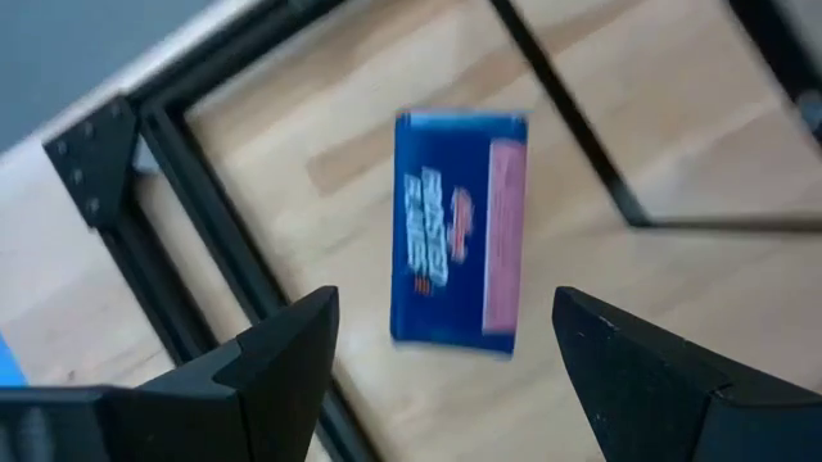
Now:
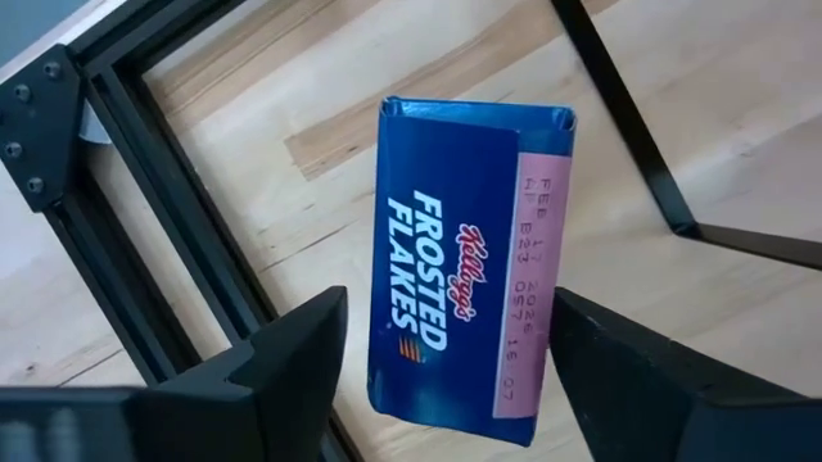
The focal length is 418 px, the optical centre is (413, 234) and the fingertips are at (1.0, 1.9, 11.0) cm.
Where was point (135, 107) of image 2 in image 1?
[181, 140]
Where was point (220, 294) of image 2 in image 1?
[249, 293]
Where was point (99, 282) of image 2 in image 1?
[143, 291]
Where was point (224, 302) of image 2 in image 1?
[252, 300]
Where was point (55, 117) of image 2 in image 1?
[114, 150]
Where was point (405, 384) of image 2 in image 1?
[419, 314]
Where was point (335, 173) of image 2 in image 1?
[347, 189]
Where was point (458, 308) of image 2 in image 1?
[454, 252]
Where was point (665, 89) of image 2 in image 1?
[617, 113]
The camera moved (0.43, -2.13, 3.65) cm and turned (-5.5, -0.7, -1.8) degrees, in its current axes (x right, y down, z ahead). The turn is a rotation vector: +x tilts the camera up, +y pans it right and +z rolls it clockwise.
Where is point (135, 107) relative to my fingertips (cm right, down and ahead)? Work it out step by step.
Match in image 1: (181, 140)
Lens distortion: small
Corrected for the turn = (181, 140) rotated by (5.5, 0.7, 1.8) degrees = (185, 90)
Disparity in x = 185 − 135 = 50 px
Pixels from centre = 185 − 413 = -228 px
Depth = (focal length × move right − pixels from centre × move ahead) / disparity = (418 × 0.43 − (-228) × 3.65) / 50 = (179.74 − (-832.2)) / 50 = 1011.94 / 50 = 20.2 cm
Right of the camera ≈ -13.6 cm
Down from the camera ≈ -6.2 cm
Offset = (right, down, depth) − fingertips = (-13.6, -6.2, 20.2) − (1.0, 1.9, 11.0) = (-14.6, -8.1, 9.2) cm
If I closed now, would that point be between the fingertips? no
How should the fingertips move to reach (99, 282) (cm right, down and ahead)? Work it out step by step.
Match in image 1: (143, 291)
Lens distortion: small
Corrected for the turn = (143, 291) rotated by (5.5, 0.7, 1.8) degrees = (151, 242)
Disparity in x = 151 − 99 = 52 px
Pixels from centre = 151 − 413 = -262 px
Depth = (focal length × move right − pixels from centre × move ahead) / disparity = (418 × 0.43 − (-262) × 3.65) / 52 = (179.74 − (-956.3)) / 52 = 1136.04 / 52 = 21.8 cm
Right of the camera ≈ -16.6 cm
Down from the camera ≈ 2.6 cm
Offset = (right, down, depth) − fingertips = (-16.6, 2.6, 21.8) − (1.0, 1.9, 11.0) = (-17.6, 0.7, 10.8) cm
If I closed now, would that point be between the fingertips? no
